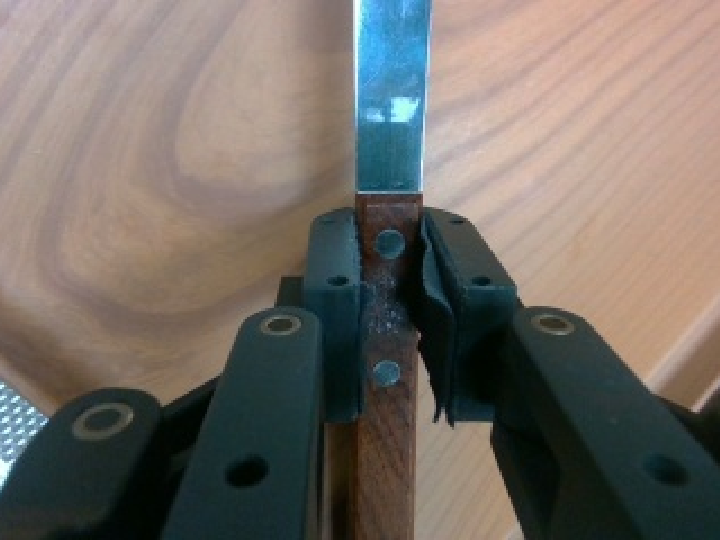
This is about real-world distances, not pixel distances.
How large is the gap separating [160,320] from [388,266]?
4.9cm

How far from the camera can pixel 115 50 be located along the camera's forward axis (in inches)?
3.69

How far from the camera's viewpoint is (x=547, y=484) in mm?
68

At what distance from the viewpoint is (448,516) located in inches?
5.20

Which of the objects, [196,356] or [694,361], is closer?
[196,356]

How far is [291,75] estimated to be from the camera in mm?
106

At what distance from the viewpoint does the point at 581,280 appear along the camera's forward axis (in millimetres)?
139

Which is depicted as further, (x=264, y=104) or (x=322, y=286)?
(x=264, y=104)

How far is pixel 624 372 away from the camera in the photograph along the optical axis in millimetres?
66

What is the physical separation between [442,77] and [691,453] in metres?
0.094

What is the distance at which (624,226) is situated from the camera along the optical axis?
0.468 ft

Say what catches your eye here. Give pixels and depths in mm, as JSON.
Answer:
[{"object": "knife", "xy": [385, 372], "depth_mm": 96}]

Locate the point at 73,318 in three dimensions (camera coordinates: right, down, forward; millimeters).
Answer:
(-57, 10, 96)

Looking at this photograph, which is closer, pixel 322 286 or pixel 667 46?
pixel 322 286

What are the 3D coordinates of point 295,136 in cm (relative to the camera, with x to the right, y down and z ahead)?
(-1.4, -3.0, 10.7)

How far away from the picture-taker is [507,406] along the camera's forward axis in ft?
0.255

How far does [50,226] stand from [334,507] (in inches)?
3.23

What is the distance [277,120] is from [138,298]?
0.157 feet
